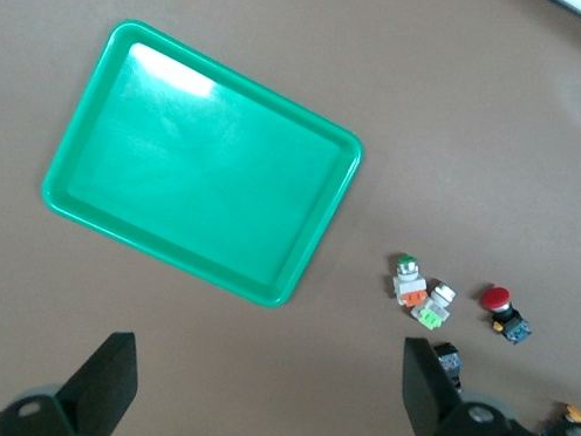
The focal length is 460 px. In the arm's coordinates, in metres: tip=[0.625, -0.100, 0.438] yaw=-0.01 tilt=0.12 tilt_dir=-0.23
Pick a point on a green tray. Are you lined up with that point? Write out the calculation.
Green tray: at (186, 162)
Where the gripper would land: (253, 201)
Error right in the image: about -0.084 m
Error up in the image: about 0.054 m
Image right, in the arm's axes = (cos(yaw), sin(yaw)) = (cos(-0.01), sin(-0.01)) = (1.000, -0.010)
Image up, in the arm's axes = (-sin(yaw), cos(yaw)) = (0.010, 1.000)
Move = error right * image right + error up * image up = -0.084 * (1.000, -0.010) + 0.054 * (0.010, 1.000) = (-0.083, 0.055) m
Target = tip + move = (0.625, -0.100) + (-0.083, 0.055) = (0.542, -0.045) m
Length of the move = sqrt((-0.083)^2 + 0.055^2) = 0.100 m
Lined up (within 0.02 m)? 0.100 >= 0.02, so no
